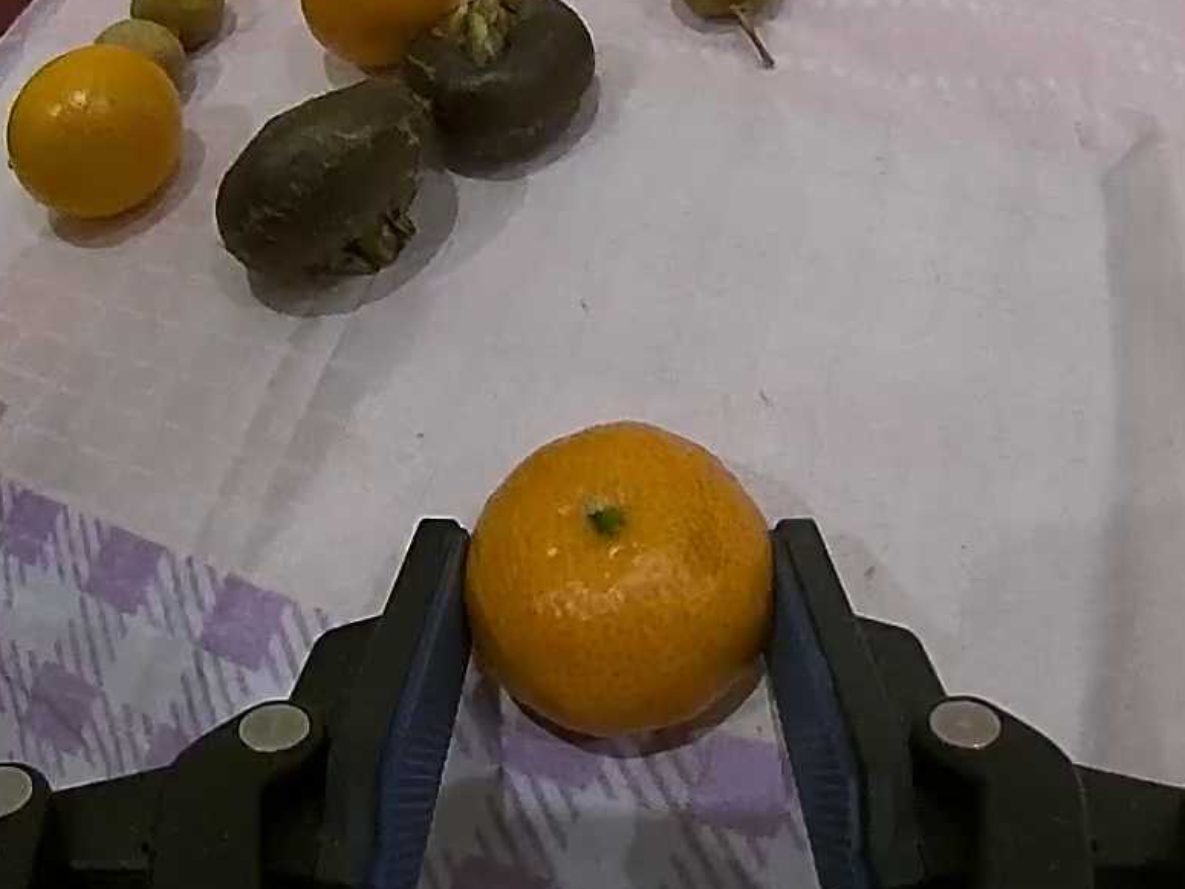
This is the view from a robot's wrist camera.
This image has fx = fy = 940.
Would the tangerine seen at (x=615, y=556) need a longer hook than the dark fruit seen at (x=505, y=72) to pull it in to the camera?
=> no
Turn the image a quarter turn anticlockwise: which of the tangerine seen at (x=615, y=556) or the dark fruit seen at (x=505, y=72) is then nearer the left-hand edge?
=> the dark fruit
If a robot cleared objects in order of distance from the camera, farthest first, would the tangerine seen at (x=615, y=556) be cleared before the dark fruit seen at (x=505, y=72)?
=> no
